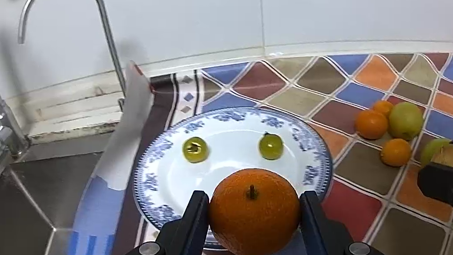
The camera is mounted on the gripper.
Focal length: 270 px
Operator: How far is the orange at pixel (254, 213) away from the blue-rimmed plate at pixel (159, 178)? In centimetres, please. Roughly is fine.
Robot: about 22 cm
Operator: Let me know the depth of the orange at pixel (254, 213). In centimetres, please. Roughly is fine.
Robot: about 10 cm
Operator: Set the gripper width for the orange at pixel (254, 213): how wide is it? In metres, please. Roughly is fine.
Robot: about 0.04 m
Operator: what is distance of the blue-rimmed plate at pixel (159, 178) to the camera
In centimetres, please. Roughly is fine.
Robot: about 29 cm
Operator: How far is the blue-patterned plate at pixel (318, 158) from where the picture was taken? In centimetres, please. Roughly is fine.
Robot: about 29 cm
